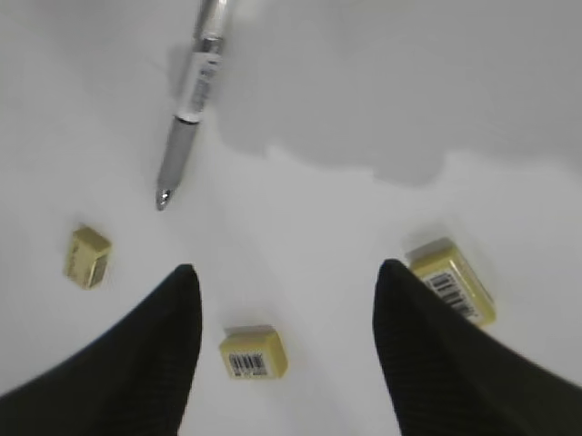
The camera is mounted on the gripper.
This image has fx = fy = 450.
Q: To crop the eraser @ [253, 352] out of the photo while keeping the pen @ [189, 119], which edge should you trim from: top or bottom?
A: bottom
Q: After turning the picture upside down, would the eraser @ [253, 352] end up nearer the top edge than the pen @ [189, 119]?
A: yes
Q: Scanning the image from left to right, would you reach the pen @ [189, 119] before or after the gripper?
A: before
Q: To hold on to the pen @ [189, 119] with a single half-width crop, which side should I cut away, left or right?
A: right
